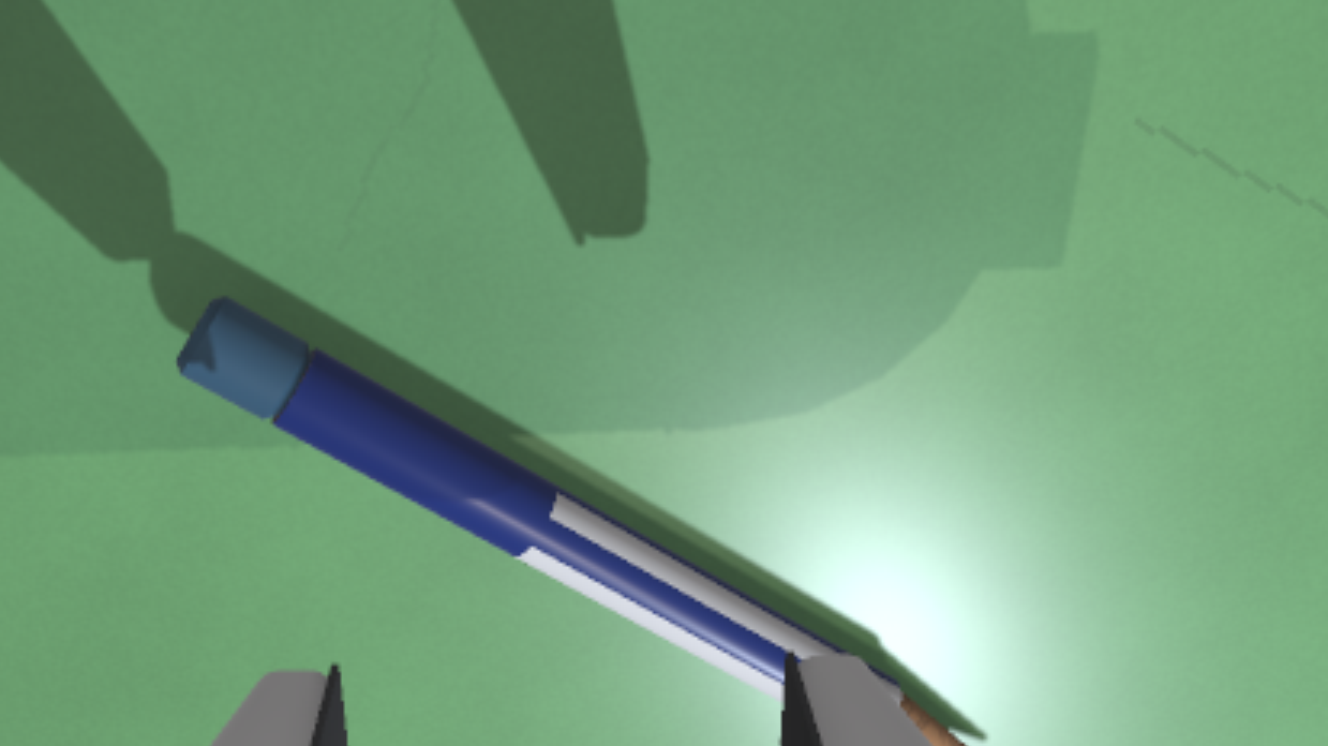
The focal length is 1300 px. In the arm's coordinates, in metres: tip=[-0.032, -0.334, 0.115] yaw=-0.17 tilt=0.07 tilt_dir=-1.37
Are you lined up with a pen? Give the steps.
Pen: at (512, 506)
Going straight down, the gripper lands at: (553, 524)
Error right in the image: about -0.004 m
Error up in the image: about 0.003 m
Image right, in the arm's axes = (cos(yaw), sin(yaw)) = (cos(-0.17), sin(-0.17)) = (0.986, -0.169)
Image up, in the arm's axes = (-sin(yaw), cos(yaw)) = (0.169, 0.986)
Move = error right * image right + error up * image up = -0.004 * (0.986, -0.169) + 0.003 * (0.169, 0.986) = (-0.003, 0.004) m
New position = tip + move = (-0.032, -0.334) + (-0.003, 0.004) = (-0.035, -0.330) m
Length of the move = sqrt((-0.003)^2 + 0.004^2) = 0.005 m
Lined up (within 0.02 m)? 0.005 < 0.02, so yes
